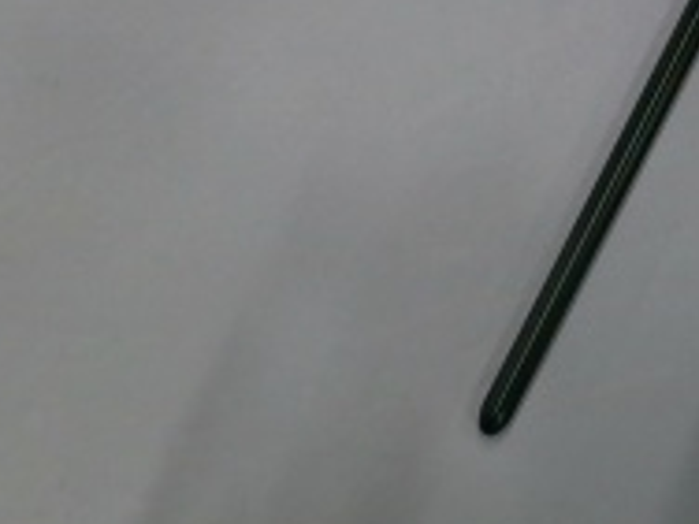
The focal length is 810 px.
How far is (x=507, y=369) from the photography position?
0.15 meters

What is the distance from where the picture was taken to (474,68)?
0.524 ft

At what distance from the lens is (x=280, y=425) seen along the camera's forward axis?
14.9 centimetres

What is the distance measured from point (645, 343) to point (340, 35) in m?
0.08

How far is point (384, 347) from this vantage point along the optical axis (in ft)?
0.49

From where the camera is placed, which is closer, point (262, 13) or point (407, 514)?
point (407, 514)

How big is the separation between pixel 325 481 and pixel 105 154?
78 millimetres

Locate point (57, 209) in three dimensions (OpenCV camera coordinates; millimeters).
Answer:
(-59, -10, 160)

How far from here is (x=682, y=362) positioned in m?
0.15

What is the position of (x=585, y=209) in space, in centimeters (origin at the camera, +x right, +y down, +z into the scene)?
(4.4, -0.9, 15.3)

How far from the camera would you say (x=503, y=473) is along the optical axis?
0.476 feet

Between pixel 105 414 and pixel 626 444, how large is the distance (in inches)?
3.79

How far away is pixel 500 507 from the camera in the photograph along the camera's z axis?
0.14 m

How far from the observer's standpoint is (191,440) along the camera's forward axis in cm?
14.9

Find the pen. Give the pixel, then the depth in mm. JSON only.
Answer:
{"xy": [619, 169], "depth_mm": 154}

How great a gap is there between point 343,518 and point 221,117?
0.08m
